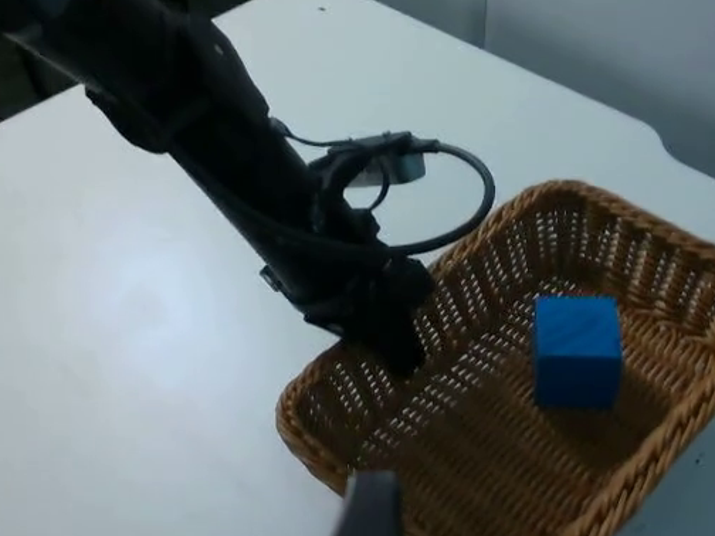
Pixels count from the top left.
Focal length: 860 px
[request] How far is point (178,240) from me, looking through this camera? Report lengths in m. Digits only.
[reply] 0.732
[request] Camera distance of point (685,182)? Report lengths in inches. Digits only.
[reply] 29.3
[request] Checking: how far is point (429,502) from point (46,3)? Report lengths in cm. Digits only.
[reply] 35.9
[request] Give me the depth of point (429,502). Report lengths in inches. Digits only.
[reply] 21.2
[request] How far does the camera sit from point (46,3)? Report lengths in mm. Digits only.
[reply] 339
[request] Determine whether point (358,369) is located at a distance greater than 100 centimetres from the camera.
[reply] nope
